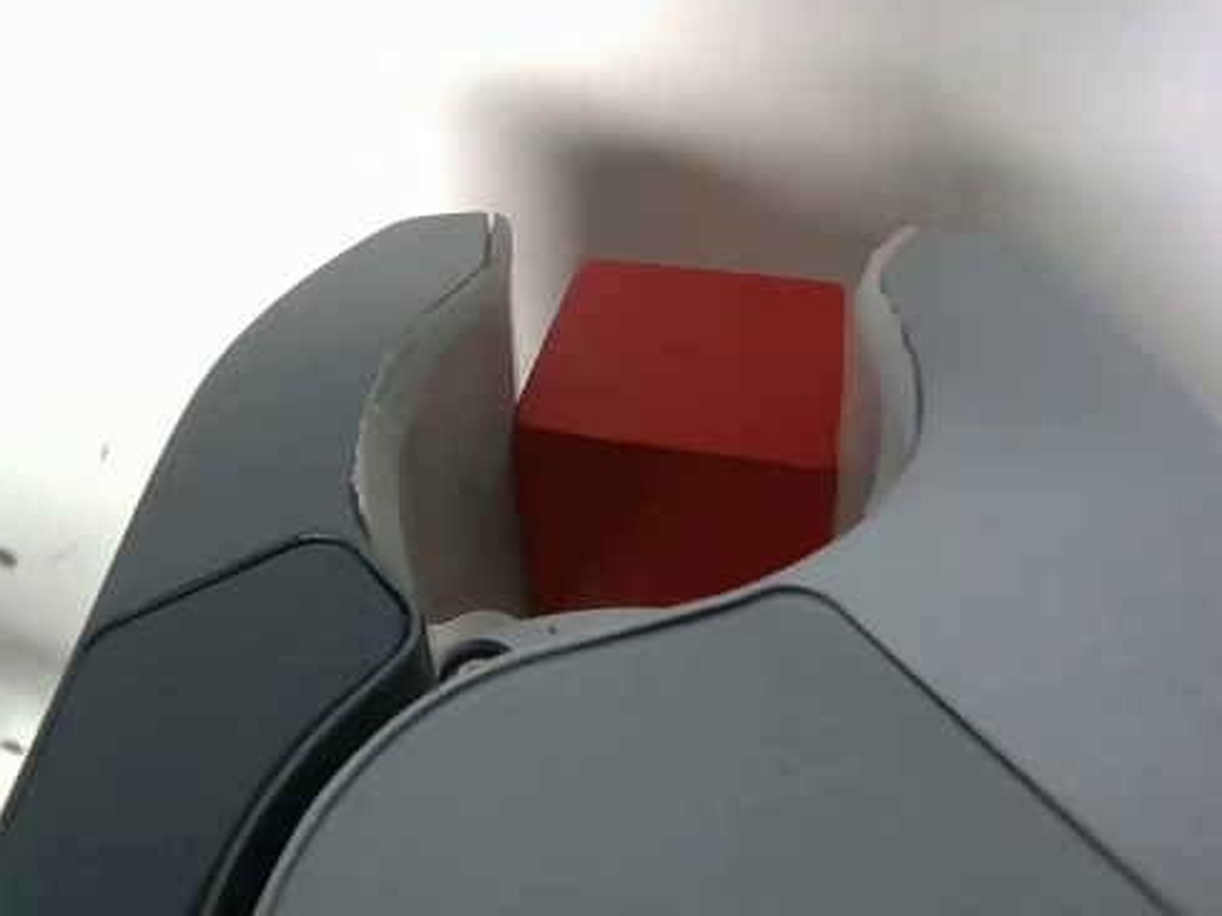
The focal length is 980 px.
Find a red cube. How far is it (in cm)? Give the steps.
Position in the image: (683, 395)
Edges: (515, 435), (836, 448)
Apparent span = √((836 − 515)² + (448 − 435)²) = 321 px
Physical span ≈ 3.8 cm
Depth = focal length × physical span ÷ apparent span = 980 × 3.8 ÷ 321 = 11.6 cm
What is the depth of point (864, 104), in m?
0.163
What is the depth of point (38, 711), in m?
0.373
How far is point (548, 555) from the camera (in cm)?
12.7
